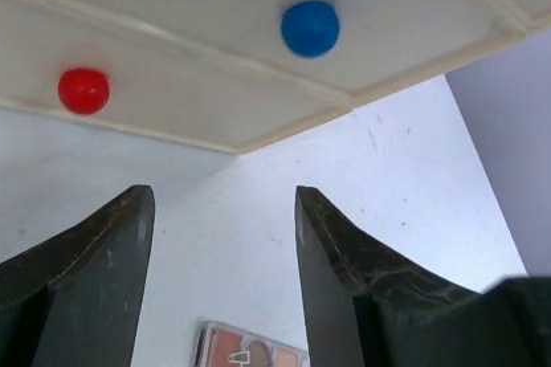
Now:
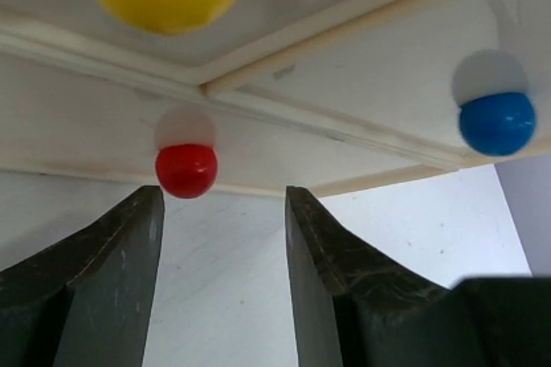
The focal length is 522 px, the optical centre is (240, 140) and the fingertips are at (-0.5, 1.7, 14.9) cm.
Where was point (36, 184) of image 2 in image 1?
out of view
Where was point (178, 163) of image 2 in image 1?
[74, 85]
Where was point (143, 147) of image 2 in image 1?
[48, 74]
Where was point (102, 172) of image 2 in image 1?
[30, 108]
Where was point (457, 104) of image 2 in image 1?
[280, 11]
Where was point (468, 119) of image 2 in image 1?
[288, 28]
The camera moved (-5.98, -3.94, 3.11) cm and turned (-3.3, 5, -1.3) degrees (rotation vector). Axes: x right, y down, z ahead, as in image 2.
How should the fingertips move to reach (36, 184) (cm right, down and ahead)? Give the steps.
Same point in image 1: out of view, so can't triangulate
Depth ~ 16.4 cm
Right of the camera = (x - centre x) * depth / focal length = (36 - 240) * 16.4 / 522 = -6.4 cm
Down from the camera = (y - centre y) * depth / focal length = (184 - 140) * 16.4 / 522 = 1.4 cm
From the fingertips = (right, down, depth) - fingertips = (-6.4, 1.4, 16.4) - (-0.5, 1.7, 14.9) = (-5.9, -0.3, 1.5) cm
Between the fingers? no
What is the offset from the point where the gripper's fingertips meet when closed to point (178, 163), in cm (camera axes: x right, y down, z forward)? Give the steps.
Same point in image 1: (74, 85)
Lens distortion: small
Corrected for the turn = (74, 85) rotated by (3.3, -5, 1.3) degrees = (22, 48)
Disparity in x = 22 - 178 = -156 px
Pixels from centre = 22 - 240 = -218 px
Depth = (focal length * move right - pixels from centre * move ahead) / disparity = (522 * (-5.98) - (-218) * 3.11) / (-156) = (-3121.56 - (-677.98)) / (-156) = -2443.58 / (-156) = 15.7 cm
Right of the camera = (x - centre x) * depth / focal length = (178 - 240) * 15.7 / 522 = -1.9 cm
Down from the camera = (y - centre y) * depth / focal length = (163 - 140) * 15.7 / 522 = 0.7 cm
From the fingertips = (right, down, depth) - fingertips = (-1.9, 0.7, 15.7) - (-0.5, 1.7, 14.9) = (-1.4, -1.0, 0.8) cm
Between the fingers? maybe
